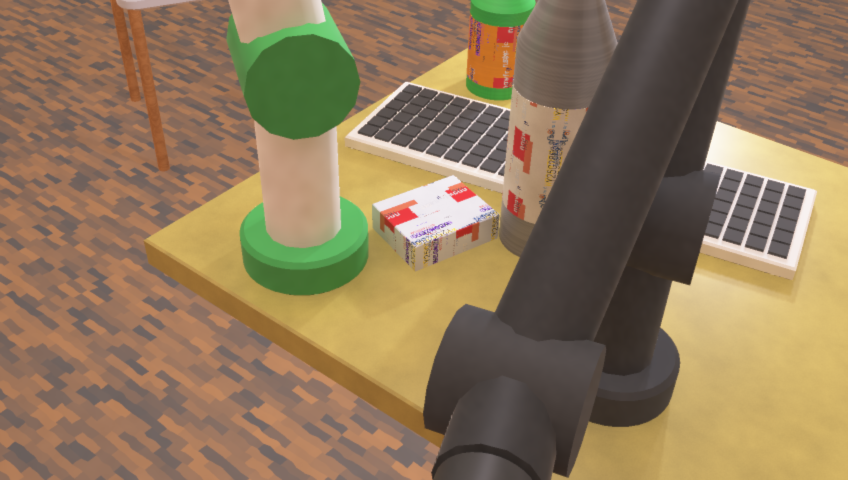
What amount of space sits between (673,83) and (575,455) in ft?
0.680

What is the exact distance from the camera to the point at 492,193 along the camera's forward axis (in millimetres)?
835

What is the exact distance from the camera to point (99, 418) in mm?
1622

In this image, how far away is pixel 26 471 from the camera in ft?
5.013

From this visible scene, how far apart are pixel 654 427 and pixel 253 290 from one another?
32.9 centimetres

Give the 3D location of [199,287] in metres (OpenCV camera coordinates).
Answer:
(-0.189, 0.040, 0.749)

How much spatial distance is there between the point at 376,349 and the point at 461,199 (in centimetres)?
17.4

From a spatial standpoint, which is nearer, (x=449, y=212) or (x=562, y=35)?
(x=562, y=35)

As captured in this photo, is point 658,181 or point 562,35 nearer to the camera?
point 658,181

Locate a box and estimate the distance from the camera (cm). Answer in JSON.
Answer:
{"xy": [434, 222], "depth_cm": 75.3}

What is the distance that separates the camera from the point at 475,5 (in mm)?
924

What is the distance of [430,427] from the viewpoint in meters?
0.461

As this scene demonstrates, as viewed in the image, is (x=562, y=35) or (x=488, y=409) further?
(x=562, y=35)

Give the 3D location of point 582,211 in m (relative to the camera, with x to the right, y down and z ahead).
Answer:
(0.083, -0.015, 0.466)

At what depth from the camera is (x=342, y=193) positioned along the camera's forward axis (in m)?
0.830

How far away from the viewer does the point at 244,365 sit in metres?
1.733

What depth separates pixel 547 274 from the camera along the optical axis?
1.502ft

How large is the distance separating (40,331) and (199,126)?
0.814m
